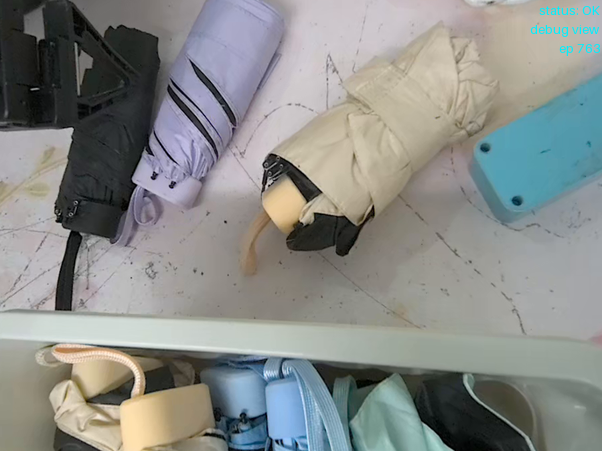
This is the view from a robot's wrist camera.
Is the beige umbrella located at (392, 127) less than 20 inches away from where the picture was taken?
Yes.
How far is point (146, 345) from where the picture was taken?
Close to 7.1 inches.
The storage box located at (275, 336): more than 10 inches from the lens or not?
No.
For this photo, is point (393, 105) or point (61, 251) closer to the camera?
The nearer one is point (393, 105).
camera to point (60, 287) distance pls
Around 14.2 inches.
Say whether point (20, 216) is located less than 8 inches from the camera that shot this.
No.
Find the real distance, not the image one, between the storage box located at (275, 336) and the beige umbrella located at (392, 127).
Close to 6.1 inches.
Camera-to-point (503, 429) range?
It's 8.5 inches away.
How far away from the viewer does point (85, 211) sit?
13.3 inches from the camera.
